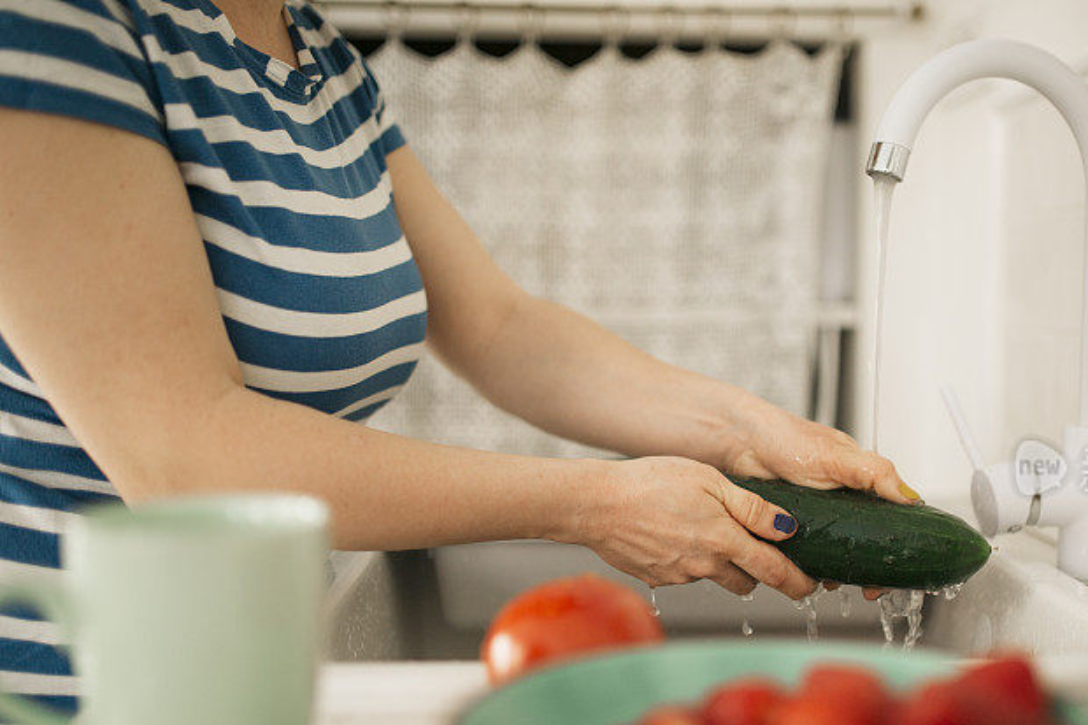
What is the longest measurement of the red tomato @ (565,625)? 7.2cm
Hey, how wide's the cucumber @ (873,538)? 5.3cm
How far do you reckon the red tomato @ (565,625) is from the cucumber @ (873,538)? 33.1cm
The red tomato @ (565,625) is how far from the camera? 67.0cm
